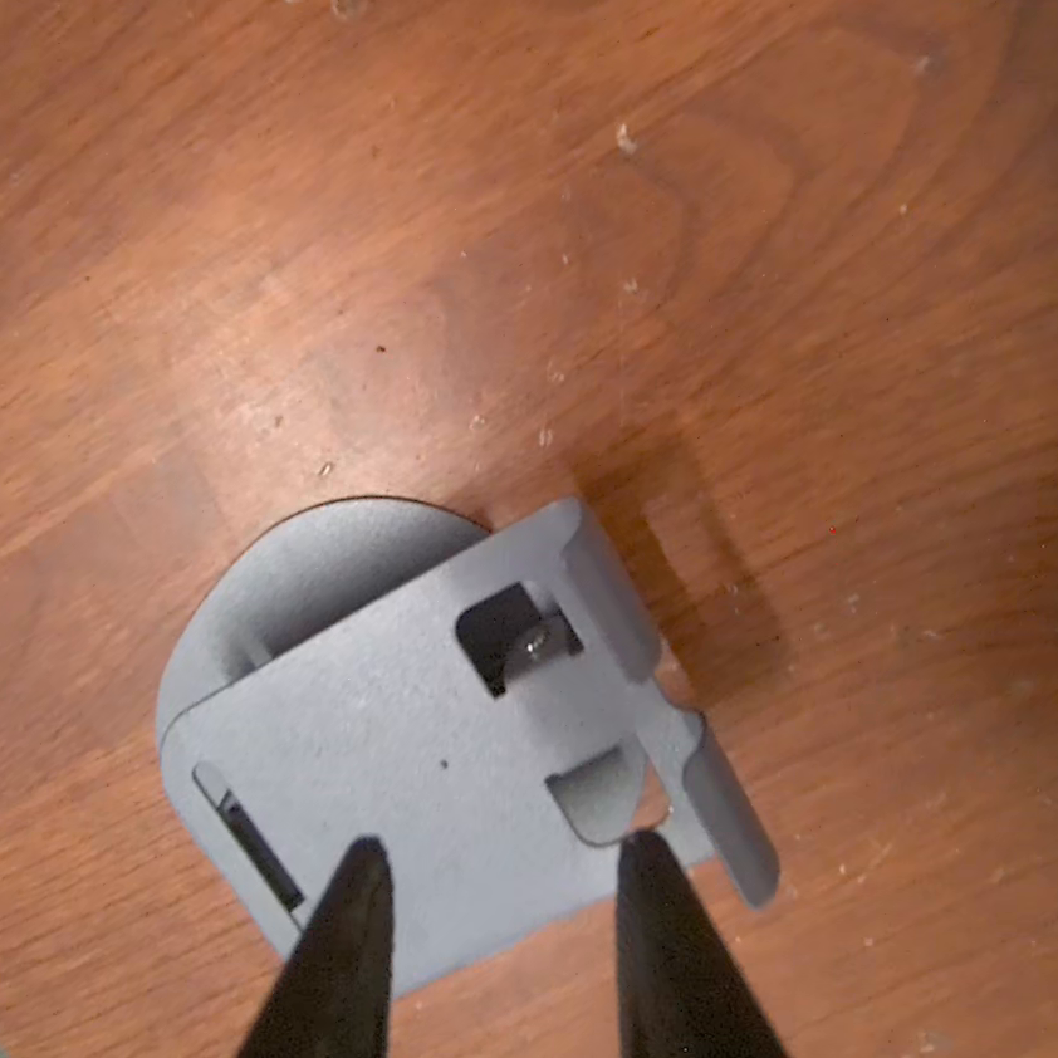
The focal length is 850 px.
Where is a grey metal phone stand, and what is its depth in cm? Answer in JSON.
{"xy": [407, 684], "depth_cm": 12.9}
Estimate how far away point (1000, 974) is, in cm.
15.7
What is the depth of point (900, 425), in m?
0.132
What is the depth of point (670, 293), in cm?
13.0
